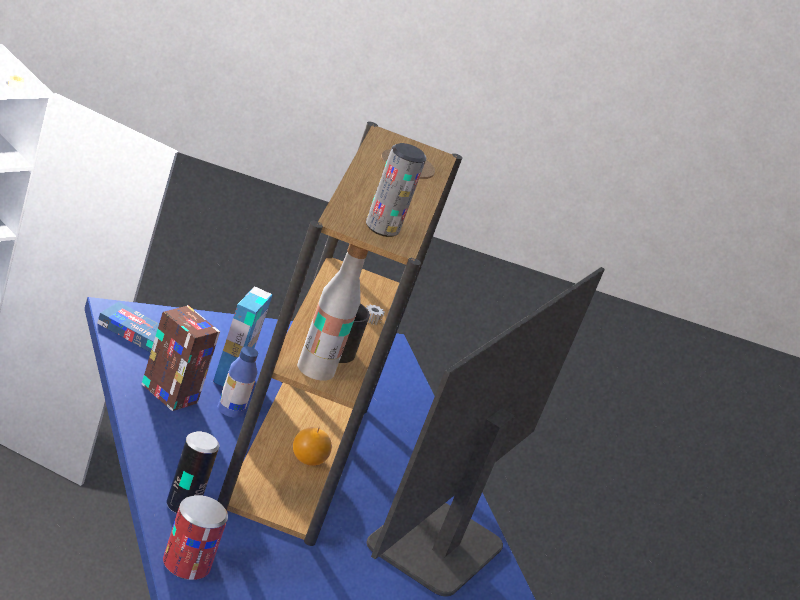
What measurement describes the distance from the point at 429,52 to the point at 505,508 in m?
1.70

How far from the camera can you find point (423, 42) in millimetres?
5439

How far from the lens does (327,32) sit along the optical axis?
5449mm

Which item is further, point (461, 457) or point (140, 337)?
point (140, 337)

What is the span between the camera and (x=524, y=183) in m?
5.65

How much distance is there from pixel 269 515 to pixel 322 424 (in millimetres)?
310

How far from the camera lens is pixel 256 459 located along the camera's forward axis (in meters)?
2.78

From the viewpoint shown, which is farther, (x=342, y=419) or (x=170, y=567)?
(x=342, y=419)

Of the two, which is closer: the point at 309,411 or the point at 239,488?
the point at 239,488

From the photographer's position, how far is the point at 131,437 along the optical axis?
274.2 cm

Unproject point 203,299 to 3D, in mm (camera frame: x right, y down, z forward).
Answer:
(-584, -1, 4907)

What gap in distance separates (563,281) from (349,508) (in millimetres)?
3123

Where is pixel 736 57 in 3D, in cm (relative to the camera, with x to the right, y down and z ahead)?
(109.6, -79.0, 537.9)

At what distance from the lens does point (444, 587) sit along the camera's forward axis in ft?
8.69

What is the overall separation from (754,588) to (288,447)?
211.8 centimetres

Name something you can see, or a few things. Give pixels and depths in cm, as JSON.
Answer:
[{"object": "monitor", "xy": [475, 444], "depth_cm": 262.5}, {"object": "can", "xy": [195, 537], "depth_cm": 243.8}]

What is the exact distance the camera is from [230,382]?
2.86 m

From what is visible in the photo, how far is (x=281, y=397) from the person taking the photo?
2.97 m
